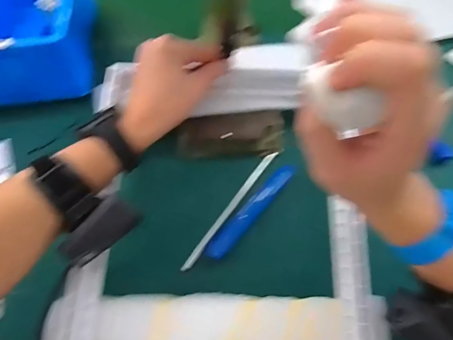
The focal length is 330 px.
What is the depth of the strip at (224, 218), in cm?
38.5
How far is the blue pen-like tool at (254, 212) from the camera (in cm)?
37.9
